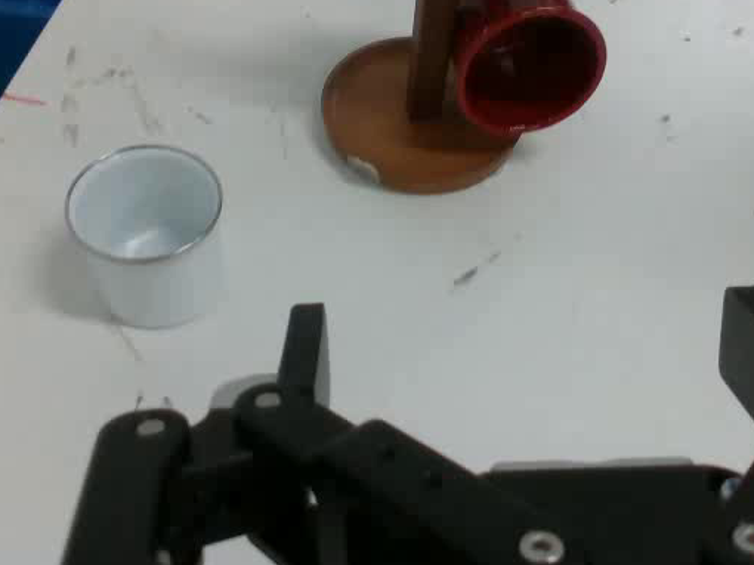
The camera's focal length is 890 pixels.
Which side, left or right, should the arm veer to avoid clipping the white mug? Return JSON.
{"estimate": "right"}
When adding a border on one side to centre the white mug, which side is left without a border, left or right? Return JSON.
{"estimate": "right"}
